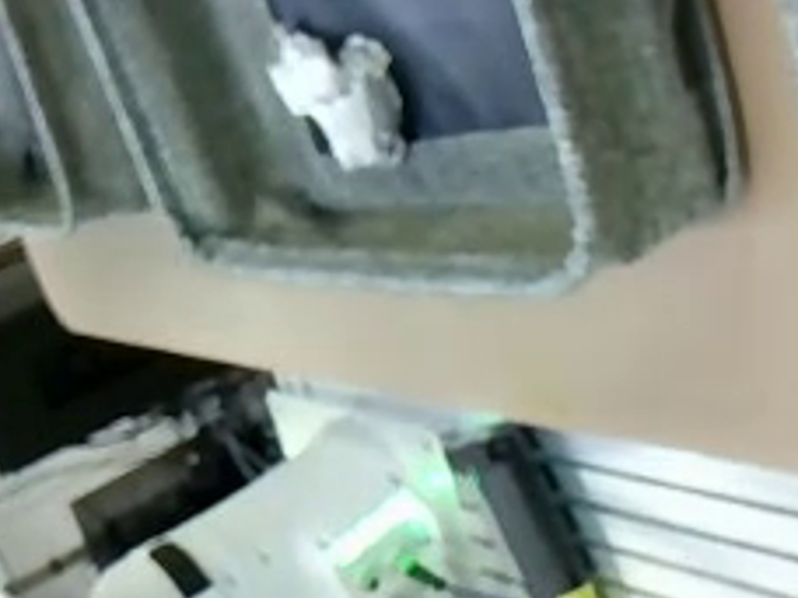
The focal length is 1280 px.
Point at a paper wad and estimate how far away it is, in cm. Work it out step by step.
Pixel: (337, 92)
Edge pixels: (337, 50), (337, 162)
Span in the image = 162 - 50 = 112 px
True span ≈ 5.0 cm
Depth = focal length · true span / span in the image = 1280 · 5.0 / 112 = 57.1 cm
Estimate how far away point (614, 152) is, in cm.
35.9
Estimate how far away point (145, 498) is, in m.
2.888
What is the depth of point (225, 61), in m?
0.598
